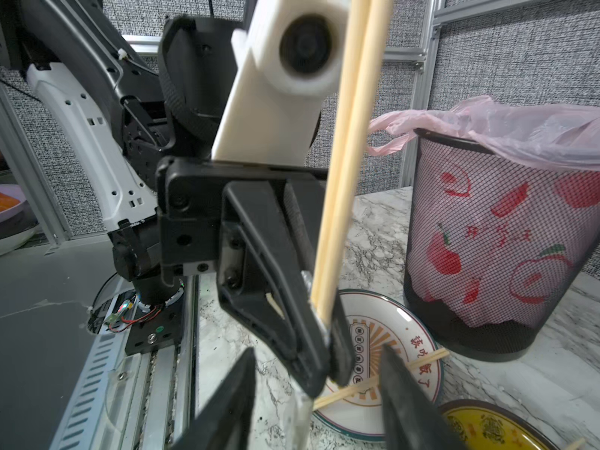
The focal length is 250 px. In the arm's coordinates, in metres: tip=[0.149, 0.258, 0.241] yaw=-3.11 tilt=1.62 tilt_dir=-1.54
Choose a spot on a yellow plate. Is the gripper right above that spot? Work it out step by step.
Yellow plate: at (488, 427)
Spot straight below the gripper: (319, 362)
Error right in the picture ≈ 0.042 m
Error up in the picture ≈ -0.028 m
Picture right, in the arm's axes = (cos(yaw), sin(yaw)) = (cos(-3.11), sin(-3.11)) = (-1.000, -0.032)
Picture up, in the arm's axes = (-sin(yaw), cos(yaw)) = (0.032, -1.000)
Move = error right · picture right + error up · picture up = 0.042 · (-1.000, -0.032) + (-0.028) · (0.032, -1.000) = (-0.043, 0.027) m
Target = tip + move = (0.149, 0.258) + (-0.043, 0.027) = (0.106, 0.285) m
Length of the move = √((-0.043)² + 0.027²) = 0.051 m
Lined up (within 0.02 m)? 0.051 ≥ 0.02, so no
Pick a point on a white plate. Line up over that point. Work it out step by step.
White plate: at (381, 321)
Spot straight below the gripper: (319, 362)
Error right in the picture ≈ 0.094 m
Error up in the picture ≈ 0.231 m
Picture right, in the arm's axes = (cos(yaw), sin(yaw)) = (cos(-3.11), sin(-3.11)) = (-1.000, -0.032)
Picture up, in the arm's axes = (-sin(yaw), cos(yaw)) = (0.032, -1.000)
Move = error right · picture right + error up · picture up = 0.094 · (-1.000, -0.032) + 0.231 · (0.032, -1.000) = (-0.087, -0.234) m
Target = tip + move = (0.149, 0.258) + (-0.087, -0.234) = (0.062, 0.024) m
Length of the move = √((-0.087)² + (-0.234)²) = 0.250 m
Lined up before the move (within 0.02 m)? 0.250 ≥ 0.02, so no
